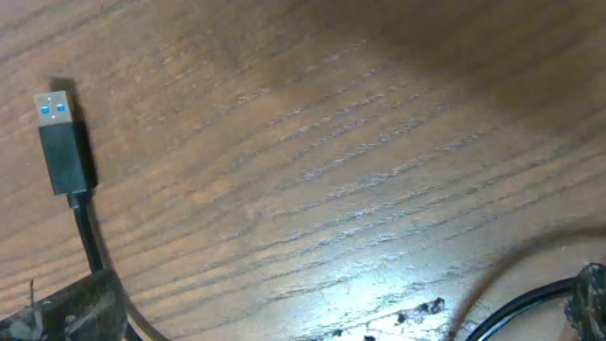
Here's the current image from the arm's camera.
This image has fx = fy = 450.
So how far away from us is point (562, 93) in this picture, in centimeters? around 13.2 centimeters
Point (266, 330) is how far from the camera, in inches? around 7.1 inches
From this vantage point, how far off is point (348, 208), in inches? around 6.3 inches
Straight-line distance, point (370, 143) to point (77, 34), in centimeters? around 12.2 centimeters
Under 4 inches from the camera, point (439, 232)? no
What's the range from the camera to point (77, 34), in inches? around 7.0 inches
